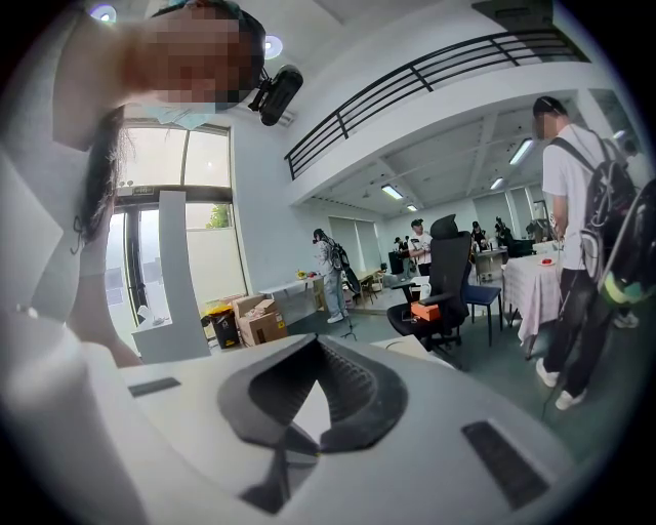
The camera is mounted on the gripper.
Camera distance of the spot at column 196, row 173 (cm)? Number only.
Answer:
215.6
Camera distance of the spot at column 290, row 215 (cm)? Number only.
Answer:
315.3
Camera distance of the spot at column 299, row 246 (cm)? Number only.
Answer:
323.0
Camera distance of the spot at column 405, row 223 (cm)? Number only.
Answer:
501.9
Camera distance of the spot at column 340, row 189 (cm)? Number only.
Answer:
342.5
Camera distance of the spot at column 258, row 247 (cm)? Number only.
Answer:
260.0
